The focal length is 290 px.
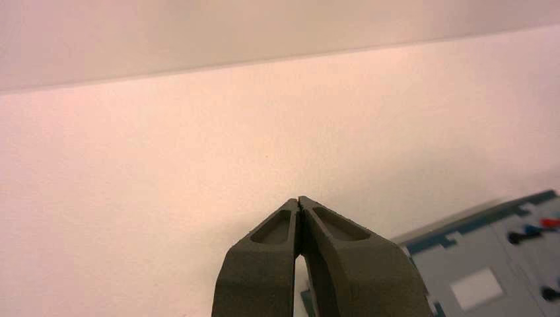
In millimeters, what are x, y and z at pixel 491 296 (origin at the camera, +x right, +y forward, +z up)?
(208, 277, -135)

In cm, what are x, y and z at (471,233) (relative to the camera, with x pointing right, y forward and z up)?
(20.3, 29.9, -7.9)

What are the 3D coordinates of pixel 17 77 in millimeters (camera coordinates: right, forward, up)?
(-363, 393, 113)

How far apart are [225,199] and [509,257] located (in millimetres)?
327

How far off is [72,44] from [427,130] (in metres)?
0.52

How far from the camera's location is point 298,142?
425 millimetres

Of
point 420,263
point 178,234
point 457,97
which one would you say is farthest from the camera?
point 457,97

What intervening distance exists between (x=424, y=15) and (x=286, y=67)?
0.784 feet

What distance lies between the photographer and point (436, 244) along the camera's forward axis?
29.2 cm

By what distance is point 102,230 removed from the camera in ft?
1.18

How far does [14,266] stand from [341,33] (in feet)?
1.79

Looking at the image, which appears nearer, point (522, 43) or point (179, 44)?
point (179, 44)

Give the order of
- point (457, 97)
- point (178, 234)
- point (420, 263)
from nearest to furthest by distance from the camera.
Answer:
point (420, 263) < point (178, 234) < point (457, 97)

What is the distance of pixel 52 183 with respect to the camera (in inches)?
14.79

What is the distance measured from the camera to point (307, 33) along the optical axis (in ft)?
1.45

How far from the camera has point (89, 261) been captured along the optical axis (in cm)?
34.3

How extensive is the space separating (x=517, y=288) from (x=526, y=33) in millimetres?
523

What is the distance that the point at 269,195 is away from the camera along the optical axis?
0.39 meters

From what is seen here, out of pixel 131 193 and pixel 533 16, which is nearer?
pixel 131 193

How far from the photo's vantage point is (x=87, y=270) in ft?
1.11

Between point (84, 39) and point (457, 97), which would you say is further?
point (457, 97)

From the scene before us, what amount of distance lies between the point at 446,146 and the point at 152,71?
46.9 cm

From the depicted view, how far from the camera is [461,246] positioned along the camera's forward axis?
293 millimetres
